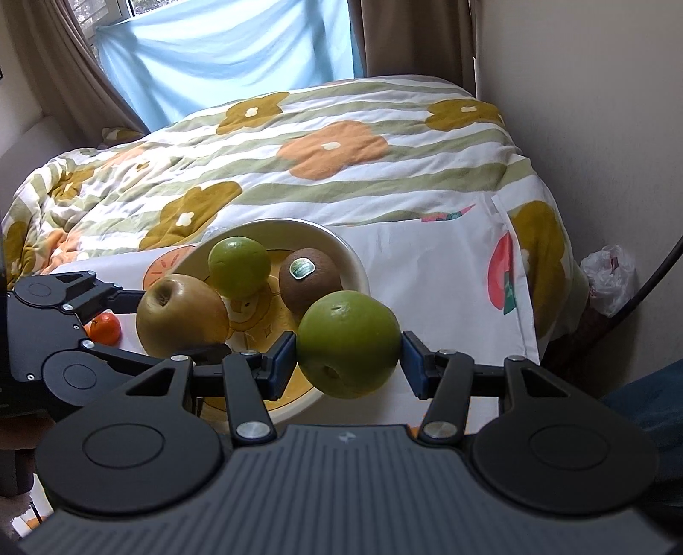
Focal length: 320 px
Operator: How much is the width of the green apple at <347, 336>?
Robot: 44 millimeters
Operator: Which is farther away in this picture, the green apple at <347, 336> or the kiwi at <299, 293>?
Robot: the kiwi
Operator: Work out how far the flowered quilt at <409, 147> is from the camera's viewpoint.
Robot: 748 millimeters
